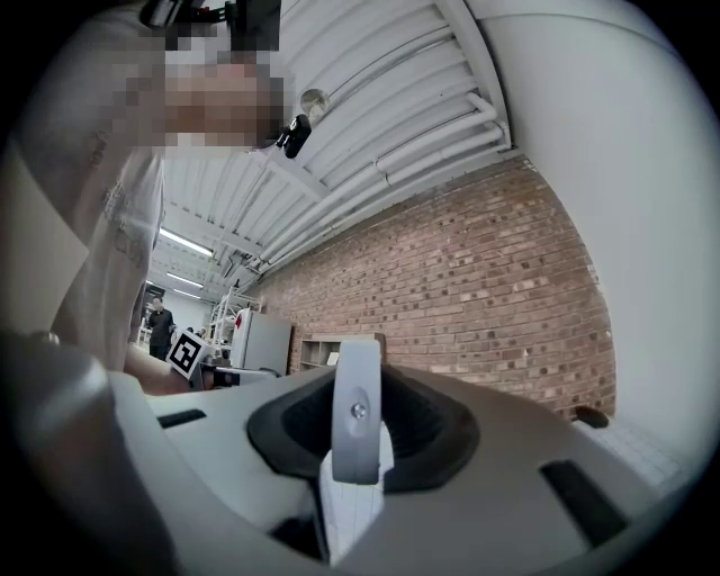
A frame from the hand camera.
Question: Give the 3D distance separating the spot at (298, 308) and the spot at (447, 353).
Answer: Straight line: 1.76 m.

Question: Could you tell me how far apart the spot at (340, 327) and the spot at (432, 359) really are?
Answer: Somewhere around 0.85 m.

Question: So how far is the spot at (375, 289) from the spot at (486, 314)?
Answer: Around 0.83 m, point to point.

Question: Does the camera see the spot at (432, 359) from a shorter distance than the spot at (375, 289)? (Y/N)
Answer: Y

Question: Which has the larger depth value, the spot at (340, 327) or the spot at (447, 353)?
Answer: It would be the spot at (340, 327).

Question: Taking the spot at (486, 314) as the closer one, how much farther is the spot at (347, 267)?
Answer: The spot at (347, 267) is 0.88 m farther back.

